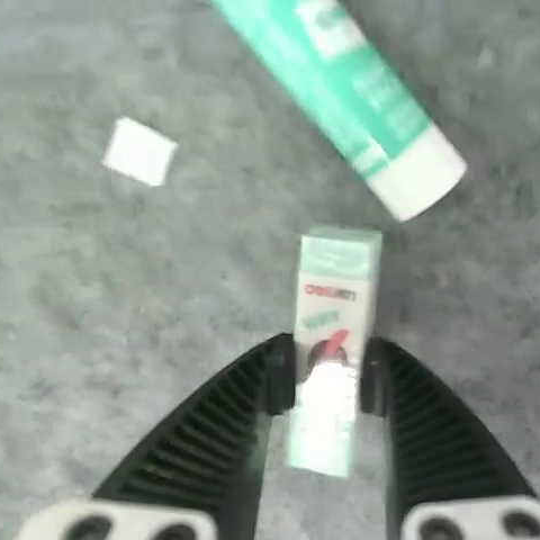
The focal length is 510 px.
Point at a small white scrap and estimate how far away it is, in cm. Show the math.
Position in the image: (141, 152)
Edge pixels: (129, 176), (149, 128)
Apparent size = sqrt((149 - 129)^2 + (176 - 128)^2) = 52 px
Physical size: about 1.4 cm
Distance from the camera = focal length * physical size / apparent size = 510 * 1.4 / 52 = 13.7 cm
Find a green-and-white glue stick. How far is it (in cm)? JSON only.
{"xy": [345, 101], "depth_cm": 11.3}
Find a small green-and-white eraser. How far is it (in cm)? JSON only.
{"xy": [332, 295], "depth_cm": 12.1}
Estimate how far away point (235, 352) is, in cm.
14.7
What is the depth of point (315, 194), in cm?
13.5
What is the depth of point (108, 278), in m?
0.142
